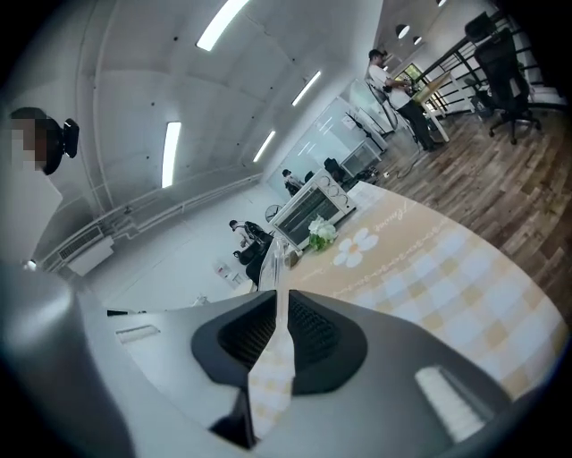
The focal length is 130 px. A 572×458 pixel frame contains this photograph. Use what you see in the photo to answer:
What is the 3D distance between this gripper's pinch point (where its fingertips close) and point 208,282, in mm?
3374

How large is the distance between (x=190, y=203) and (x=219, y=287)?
2.182m

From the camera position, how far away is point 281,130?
179.76 inches

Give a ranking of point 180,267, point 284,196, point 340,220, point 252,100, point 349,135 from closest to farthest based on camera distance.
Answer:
point 340,220 → point 180,267 → point 252,100 → point 349,135 → point 284,196

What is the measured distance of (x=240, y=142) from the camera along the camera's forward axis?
428.7cm

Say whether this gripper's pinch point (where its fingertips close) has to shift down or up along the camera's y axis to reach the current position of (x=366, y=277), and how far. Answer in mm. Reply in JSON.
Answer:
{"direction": "down", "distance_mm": 82}

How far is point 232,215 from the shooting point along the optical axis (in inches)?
165.92

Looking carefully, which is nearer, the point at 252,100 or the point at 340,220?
the point at 340,220

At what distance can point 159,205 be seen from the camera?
103.98 inches

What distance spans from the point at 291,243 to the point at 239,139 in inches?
185.91

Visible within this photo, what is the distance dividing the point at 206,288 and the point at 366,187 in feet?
11.028

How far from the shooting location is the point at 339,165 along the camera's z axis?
396.9cm

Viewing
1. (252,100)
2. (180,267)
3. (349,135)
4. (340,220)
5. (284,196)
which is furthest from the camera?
(284,196)

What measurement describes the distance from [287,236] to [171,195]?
12.429 feet

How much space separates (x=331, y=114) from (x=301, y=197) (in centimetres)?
492.9

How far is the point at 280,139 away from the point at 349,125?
2558mm

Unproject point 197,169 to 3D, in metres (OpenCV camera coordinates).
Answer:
(-2.613, -1.701, 3.642)

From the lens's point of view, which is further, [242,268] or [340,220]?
[242,268]

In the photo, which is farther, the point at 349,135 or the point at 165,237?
the point at 349,135

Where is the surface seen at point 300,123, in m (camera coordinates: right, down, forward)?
(0.667, -3.625, 4.212)

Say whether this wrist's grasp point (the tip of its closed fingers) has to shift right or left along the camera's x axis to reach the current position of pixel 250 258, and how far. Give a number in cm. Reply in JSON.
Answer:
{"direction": "left", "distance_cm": 31.5}

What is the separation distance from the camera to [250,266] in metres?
1.265

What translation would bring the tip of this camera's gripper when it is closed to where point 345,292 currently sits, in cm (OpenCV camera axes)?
(17.4, 12.9, 21.1)

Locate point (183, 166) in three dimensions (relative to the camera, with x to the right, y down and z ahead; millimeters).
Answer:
(-2690, -1570, 3056)

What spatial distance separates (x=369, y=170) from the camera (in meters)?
3.219

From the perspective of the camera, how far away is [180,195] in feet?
10.390

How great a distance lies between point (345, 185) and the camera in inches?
165.35
